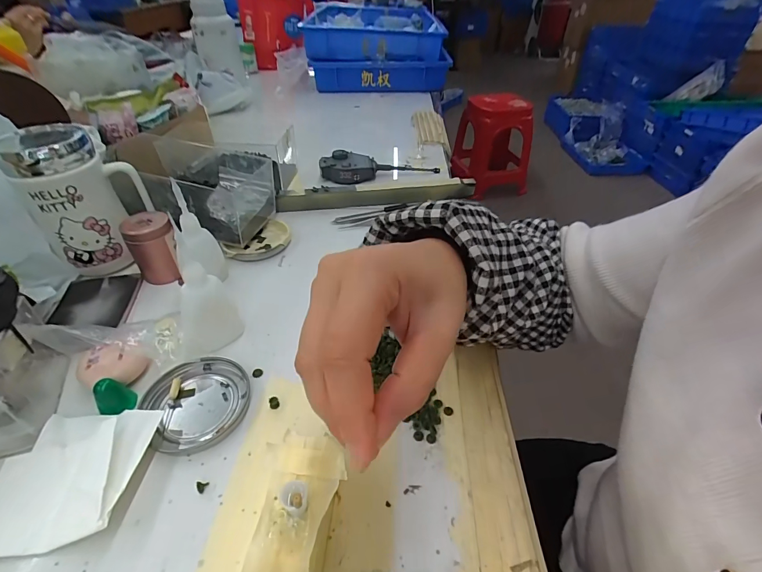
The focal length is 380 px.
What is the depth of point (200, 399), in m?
0.28
